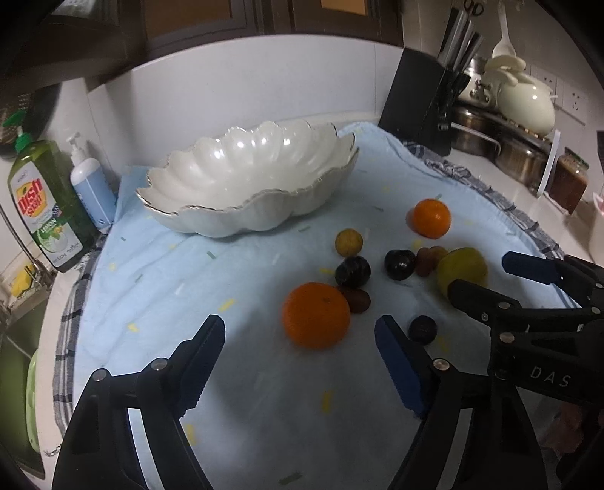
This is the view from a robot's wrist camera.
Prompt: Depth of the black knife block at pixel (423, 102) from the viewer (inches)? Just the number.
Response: 12.6

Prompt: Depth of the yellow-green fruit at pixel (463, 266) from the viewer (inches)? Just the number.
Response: 5.6

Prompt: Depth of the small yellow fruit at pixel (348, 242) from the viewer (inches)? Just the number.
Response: 7.9

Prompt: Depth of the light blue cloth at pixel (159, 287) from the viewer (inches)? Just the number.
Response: 7.9

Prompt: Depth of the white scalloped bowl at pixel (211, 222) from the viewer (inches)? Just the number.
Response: 7.3

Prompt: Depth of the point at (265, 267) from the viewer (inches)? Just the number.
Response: 8.3

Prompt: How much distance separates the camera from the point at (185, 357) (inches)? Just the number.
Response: 2.9

